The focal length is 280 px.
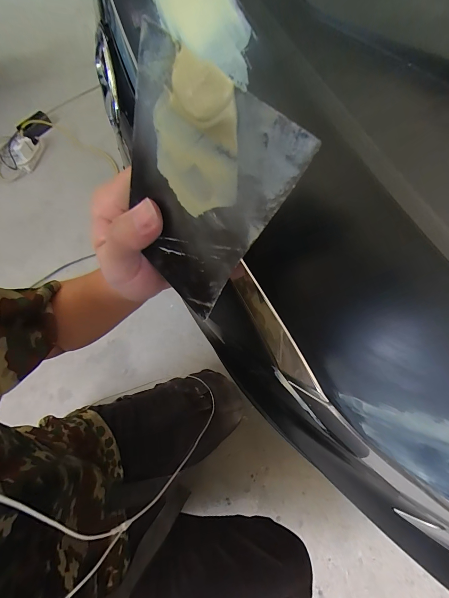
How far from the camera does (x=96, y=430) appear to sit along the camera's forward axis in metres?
0.47

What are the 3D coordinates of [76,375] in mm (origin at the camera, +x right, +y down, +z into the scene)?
(-446, 232, 836)

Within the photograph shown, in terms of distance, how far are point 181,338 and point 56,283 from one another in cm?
55.0

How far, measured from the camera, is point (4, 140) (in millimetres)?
1080

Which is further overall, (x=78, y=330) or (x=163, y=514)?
(x=163, y=514)

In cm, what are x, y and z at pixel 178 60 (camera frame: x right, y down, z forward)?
(-1.6, -8.1, 9.4)

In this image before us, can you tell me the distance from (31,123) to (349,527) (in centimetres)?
163.6

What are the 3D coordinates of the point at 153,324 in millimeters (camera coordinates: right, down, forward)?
(-230, 83, 891)

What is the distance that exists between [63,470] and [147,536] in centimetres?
24.6

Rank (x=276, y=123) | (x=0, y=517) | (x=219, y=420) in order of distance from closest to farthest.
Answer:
(x=276, y=123) < (x=0, y=517) < (x=219, y=420)

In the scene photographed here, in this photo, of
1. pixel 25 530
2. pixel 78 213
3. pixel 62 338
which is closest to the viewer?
pixel 25 530

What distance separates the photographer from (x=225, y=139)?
105 millimetres

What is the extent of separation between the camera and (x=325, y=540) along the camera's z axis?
0.69m

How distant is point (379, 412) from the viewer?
5.93 inches

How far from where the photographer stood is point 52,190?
104.2cm

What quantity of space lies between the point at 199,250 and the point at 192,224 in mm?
15

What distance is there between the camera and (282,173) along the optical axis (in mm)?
103

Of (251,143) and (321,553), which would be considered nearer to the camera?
(251,143)

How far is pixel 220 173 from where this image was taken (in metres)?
0.12

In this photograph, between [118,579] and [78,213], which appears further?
[78,213]

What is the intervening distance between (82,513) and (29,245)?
44.56 inches

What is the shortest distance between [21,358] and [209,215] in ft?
0.87

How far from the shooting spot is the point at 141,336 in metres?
0.88
